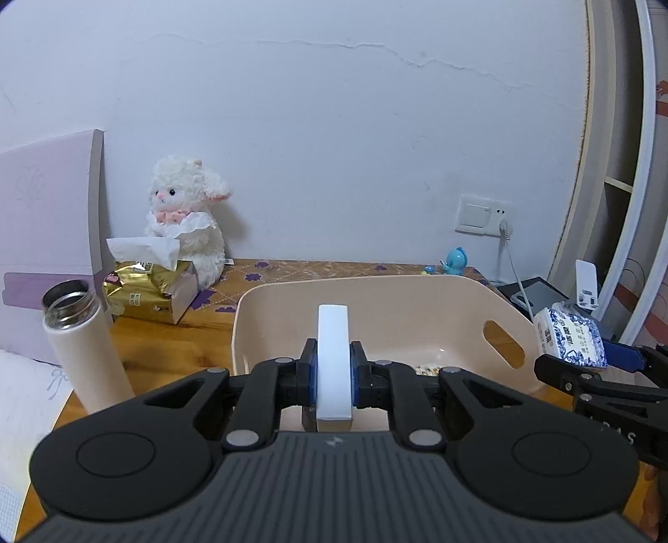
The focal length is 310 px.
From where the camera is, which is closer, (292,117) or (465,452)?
(465,452)

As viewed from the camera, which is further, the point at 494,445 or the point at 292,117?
the point at 292,117

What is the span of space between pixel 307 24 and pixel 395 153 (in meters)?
0.322

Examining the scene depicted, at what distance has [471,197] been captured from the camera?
0.662 m

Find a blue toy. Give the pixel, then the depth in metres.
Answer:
(455, 261), 0.639 metres

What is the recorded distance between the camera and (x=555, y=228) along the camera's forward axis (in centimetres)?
73.8

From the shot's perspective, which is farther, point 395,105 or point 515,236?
point 515,236

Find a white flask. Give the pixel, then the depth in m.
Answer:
[86,351], 0.201 m

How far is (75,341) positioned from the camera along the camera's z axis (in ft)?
0.626

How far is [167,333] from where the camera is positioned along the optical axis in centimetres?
40.8

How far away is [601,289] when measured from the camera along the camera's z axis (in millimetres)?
644

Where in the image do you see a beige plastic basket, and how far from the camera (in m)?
(418, 292), 0.387 m

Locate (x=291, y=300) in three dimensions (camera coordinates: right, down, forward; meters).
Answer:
(-0.048, 0.033, 0.342)

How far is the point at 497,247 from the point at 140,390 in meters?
0.818

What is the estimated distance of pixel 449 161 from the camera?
619mm

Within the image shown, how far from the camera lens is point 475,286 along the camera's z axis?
377 millimetres

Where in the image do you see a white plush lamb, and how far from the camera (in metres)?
(186,217), 0.475 metres

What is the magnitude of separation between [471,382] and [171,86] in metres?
0.658

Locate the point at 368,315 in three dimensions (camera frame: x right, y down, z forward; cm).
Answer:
(4.1, 5.4, 38.0)

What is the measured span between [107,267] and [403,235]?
68.4 cm

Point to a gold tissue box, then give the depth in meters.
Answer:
(153, 292), 0.412 meters

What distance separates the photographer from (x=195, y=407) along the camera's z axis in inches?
2.68

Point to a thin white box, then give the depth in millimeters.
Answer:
(332, 334), 131 millimeters
